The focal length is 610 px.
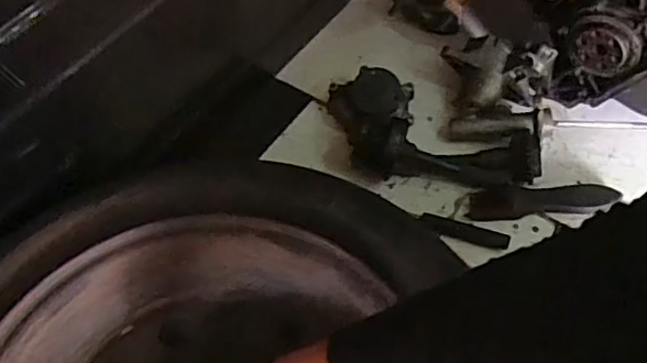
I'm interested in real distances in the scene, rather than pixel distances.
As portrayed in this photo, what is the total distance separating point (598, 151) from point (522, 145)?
0.120 meters

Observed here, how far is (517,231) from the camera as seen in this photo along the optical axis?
0.728m

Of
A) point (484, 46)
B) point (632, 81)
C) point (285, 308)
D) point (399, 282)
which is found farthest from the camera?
point (484, 46)

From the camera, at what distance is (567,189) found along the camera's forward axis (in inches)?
29.25

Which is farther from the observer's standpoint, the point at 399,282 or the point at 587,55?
the point at 587,55

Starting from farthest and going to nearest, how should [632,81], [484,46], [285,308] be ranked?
[484,46]
[632,81]
[285,308]

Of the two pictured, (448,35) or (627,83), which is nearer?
(627,83)

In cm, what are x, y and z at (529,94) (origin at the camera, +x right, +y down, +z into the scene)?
(27.5, -11.7, 81.7)

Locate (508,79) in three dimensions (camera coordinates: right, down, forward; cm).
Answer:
(23.9, -13.1, 79.1)

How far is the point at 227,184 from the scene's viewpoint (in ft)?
1.852

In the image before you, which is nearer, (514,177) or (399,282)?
(399,282)

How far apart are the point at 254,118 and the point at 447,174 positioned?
0.904 feet

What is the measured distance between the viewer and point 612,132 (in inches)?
31.20

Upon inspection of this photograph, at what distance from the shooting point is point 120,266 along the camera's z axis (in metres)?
0.547

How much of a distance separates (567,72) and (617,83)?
0.066m

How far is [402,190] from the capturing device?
0.776m

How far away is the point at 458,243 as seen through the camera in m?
0.709

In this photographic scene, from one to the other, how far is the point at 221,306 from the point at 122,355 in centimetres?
10.6

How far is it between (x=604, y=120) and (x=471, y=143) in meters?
0.172

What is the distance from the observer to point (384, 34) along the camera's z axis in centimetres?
88.9

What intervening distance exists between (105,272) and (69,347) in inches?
3.03

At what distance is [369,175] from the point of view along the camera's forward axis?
79.2 centimetres

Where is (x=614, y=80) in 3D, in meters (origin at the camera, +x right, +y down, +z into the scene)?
(0.348, -0.120, 0.732)
